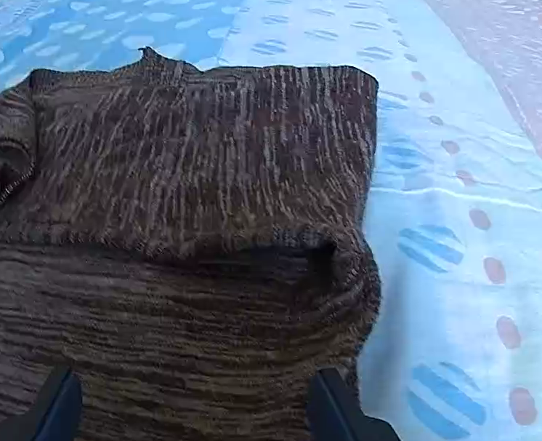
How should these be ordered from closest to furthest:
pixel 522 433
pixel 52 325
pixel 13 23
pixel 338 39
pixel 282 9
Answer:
pixel 522 433 < pixel 52 325 < pixel 338 39 < pixel 282 9 < pixel 13 23

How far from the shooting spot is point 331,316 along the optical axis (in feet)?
0.497

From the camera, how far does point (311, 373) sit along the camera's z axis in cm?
13.7

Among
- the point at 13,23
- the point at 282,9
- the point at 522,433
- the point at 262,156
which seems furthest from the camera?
the point at 13,23

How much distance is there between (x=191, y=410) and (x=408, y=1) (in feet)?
1.638

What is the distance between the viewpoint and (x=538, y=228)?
188 millimetres

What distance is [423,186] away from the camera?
0.700 feet

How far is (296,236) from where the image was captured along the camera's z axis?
0.579 feet

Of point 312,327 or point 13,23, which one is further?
point 13,23

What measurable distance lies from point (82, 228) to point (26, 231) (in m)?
0.032

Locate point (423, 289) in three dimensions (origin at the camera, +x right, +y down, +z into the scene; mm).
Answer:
(60, 26, 166)

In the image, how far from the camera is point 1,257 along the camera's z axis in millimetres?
181

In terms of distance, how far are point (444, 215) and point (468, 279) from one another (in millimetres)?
39

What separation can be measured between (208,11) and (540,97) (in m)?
0.341

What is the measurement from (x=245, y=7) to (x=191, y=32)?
0.089m

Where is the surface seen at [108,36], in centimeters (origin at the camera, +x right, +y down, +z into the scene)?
(-16.4, -19.9, 42.3)

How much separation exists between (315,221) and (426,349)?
68mm

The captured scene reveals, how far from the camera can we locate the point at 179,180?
0.210 metres

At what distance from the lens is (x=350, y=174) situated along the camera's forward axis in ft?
0.676

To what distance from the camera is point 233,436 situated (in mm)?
122

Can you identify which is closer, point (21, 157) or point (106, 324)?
point (106, 324)

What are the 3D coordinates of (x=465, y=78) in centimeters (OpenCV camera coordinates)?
(15.1, -10.8, 30.8)
